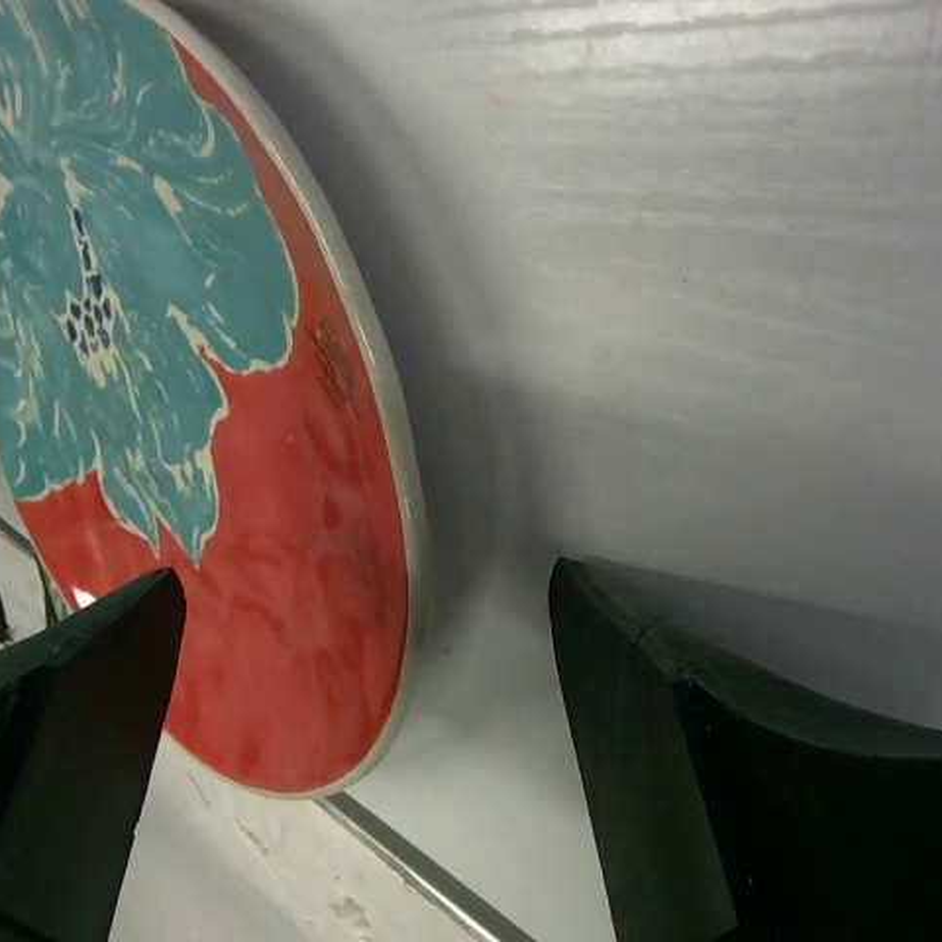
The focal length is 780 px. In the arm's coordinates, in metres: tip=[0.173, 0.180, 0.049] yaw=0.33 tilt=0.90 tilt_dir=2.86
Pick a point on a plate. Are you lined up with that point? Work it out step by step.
Plate: pixel (187, 387)
Where the gripper would land if lowered vertically: (382, 569)
Gap right in the image ≈ -0.081 m
Gap up in the image ≈ 0.018 m
Image right, in the arm's axes = (cos(yaw), sin(yaw)) = (cos(0.33), sin(0.33)) = (0.946, 0.324)
Image up, in the arm's axes = (-sin(yaw), cos(yaw)) = (-0.324, 0.946)
Move = gap right × image right + gap up × image up = -0.081 × (0.946, 0.324) + 0.018 × (-0.324, 0.946) = (-0.082, -0.009) m
Goal = tip + move = (0.173, 0.180) + (-0.082, -0.009) = (0.091, 0.171) m
Length of the move = √((-0.082)² + (-0.009)²) = 0.082 m
Lined up (within 0.02 m)? 0.082 ≥ 0.02, so no
